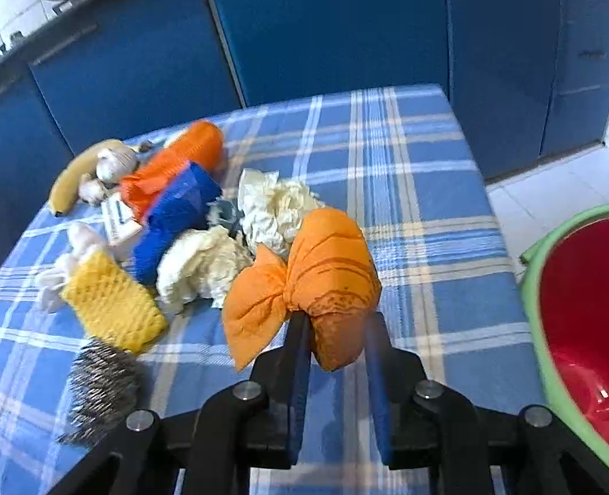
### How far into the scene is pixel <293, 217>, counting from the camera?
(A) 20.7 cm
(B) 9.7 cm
A

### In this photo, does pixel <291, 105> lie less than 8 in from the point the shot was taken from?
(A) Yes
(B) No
B

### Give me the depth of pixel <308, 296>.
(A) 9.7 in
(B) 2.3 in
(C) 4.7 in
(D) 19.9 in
C

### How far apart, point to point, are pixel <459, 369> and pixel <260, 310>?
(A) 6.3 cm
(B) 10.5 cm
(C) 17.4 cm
B

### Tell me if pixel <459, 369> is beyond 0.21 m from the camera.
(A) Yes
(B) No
B

